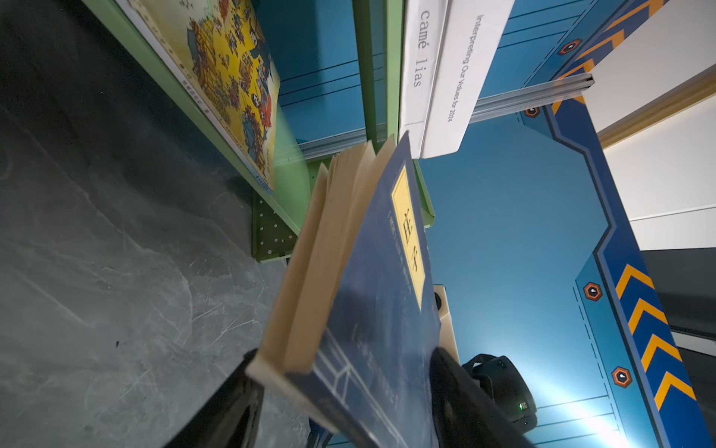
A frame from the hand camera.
lens-to-spot at pixel (605,315) distance: 25.6 inches
distance from the spot at pixel (124,355) to the spot at pixel (260,79): 11.5 inches
the spot at pixel (105,334) vs the spot at pixel (260,79) nearer: The spot at pixel (105,334)
the spot at pixel (501,154) depth: 29.1 inches
